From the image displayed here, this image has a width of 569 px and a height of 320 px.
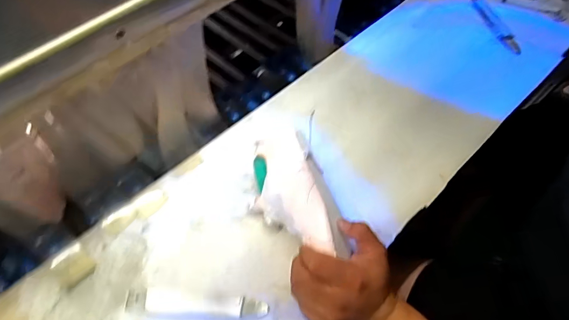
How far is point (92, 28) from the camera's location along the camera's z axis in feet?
1.229

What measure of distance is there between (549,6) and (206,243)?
0.748 m

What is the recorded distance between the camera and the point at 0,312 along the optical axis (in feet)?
1.473

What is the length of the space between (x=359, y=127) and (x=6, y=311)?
20.66 inches

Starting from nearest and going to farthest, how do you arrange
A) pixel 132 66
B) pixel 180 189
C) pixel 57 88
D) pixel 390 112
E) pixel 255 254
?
1. pixel 57 88
2. pixel 132 66
3. pixel 255 254
4. pixel 180 189
5. pixel 390 112

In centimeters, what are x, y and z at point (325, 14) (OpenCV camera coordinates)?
(7.1, -24.8, 65.1)

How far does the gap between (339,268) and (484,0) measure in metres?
0.632

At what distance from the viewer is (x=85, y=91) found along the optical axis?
0.409m

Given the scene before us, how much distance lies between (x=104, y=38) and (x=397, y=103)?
0.434 metres

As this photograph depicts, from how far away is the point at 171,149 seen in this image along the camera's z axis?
0.551m

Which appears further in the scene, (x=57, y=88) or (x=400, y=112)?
(x=400, y=112)

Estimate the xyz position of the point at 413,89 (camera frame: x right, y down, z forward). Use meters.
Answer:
(0.215, -0.117, 0.633)

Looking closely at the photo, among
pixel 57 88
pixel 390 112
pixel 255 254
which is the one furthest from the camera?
pixel 390 112

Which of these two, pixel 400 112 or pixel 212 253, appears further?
pixel 400 112

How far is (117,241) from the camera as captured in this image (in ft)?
1.620

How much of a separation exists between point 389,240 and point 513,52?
0.428m

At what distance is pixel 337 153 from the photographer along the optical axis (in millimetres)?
559

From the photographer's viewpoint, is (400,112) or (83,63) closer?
(83,63)

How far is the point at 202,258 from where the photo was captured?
1.564 ft

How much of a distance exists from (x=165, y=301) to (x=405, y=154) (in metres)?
0.381

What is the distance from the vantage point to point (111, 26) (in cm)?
38.5

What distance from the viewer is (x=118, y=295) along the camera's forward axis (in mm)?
457

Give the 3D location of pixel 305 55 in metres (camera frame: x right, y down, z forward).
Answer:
(0.039, -0.192, 0.695)
